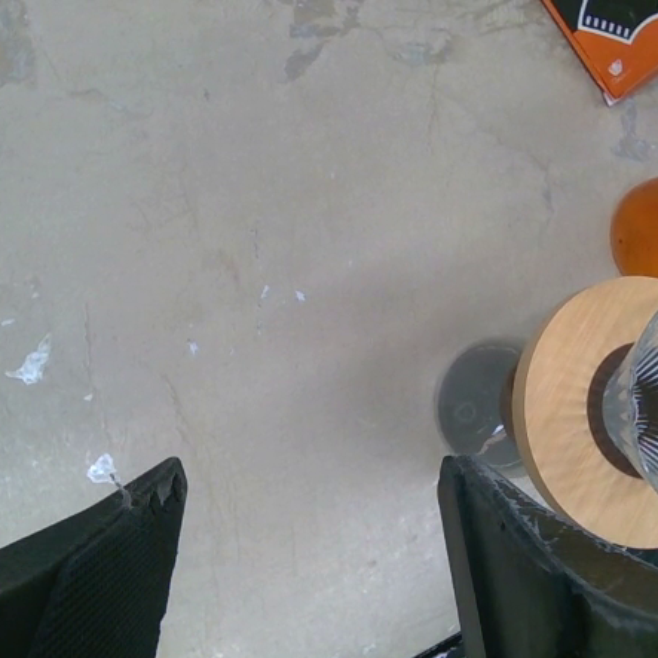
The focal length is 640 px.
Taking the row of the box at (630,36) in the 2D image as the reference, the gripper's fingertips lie below it.
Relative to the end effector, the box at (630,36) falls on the right.
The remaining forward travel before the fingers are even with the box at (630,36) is 35.7 centimetres.
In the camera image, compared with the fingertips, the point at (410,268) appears higher.
